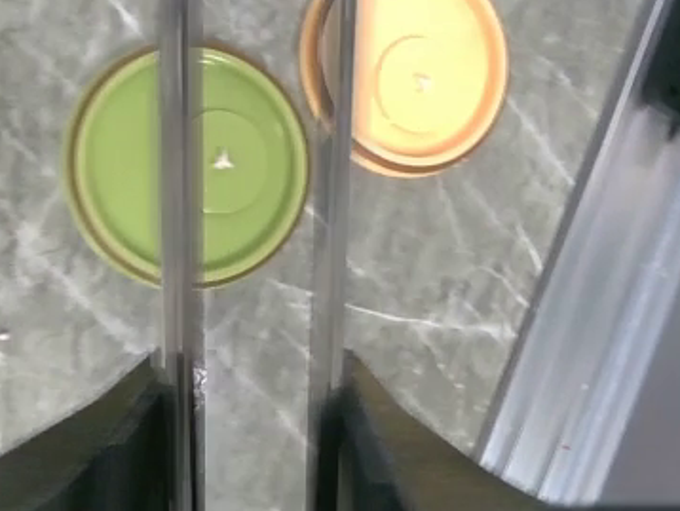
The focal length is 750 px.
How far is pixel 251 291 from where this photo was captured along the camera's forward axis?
0.361 meters

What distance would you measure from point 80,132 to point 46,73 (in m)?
0.033

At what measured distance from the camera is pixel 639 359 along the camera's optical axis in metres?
0.462

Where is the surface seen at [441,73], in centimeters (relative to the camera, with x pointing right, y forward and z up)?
(5.1, 38.4, 9.2)

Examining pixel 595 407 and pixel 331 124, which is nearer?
pixel 331 124

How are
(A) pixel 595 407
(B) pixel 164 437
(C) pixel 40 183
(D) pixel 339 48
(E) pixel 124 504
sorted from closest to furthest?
1. (E) pixel 124 504
2. (B) pixel 164 437
3. (C) pixel 40 183
4. (D) pixel 339 48
5. (A) pixel 595 407

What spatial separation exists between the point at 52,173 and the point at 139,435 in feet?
0.814

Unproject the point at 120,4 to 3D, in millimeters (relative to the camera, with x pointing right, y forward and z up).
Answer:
(-99, 329, 112)

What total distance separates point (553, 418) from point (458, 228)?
129mm

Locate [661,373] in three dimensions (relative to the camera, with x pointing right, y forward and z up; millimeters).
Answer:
(198, 470, -73)

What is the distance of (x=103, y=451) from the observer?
0.287 ft

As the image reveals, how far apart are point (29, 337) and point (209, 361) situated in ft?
0.275

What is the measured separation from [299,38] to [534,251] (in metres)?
0.178

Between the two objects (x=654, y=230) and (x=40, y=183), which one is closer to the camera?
(x=40, y=183)

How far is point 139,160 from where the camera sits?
0.326 m

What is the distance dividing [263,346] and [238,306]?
0.024 meters

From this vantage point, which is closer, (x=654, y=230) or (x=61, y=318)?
(x=61, y=318)

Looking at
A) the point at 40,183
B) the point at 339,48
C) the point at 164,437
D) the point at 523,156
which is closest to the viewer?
the point at 164,437

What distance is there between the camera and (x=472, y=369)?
0.416 meters

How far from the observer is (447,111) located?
1.269ft

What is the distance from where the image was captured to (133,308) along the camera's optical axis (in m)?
0.339

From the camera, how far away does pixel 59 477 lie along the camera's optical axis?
78 mm

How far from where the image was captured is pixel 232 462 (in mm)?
363
